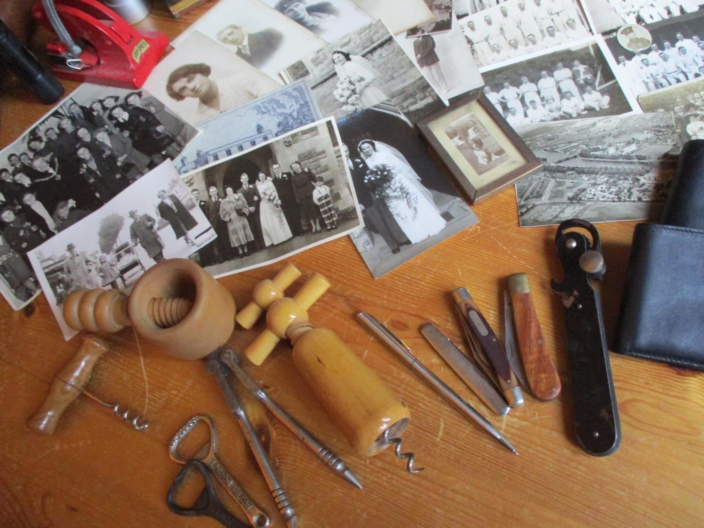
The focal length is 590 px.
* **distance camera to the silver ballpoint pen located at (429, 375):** 359 millimetres
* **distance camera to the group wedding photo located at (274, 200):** 420 millimetres
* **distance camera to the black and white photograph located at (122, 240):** 419 millimetres
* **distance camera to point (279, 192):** 422 millimetres
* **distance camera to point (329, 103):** 446 millimetres
